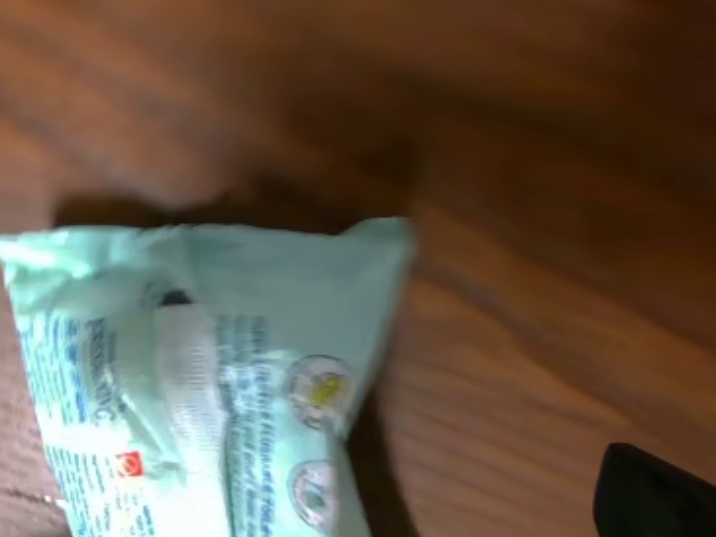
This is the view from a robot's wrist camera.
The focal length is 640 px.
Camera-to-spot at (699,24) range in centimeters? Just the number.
14.1
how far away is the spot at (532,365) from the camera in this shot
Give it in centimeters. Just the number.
14.9
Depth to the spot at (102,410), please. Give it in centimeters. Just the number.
11.6
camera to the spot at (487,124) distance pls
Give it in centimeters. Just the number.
14.1
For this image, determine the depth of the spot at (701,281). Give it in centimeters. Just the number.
14.8
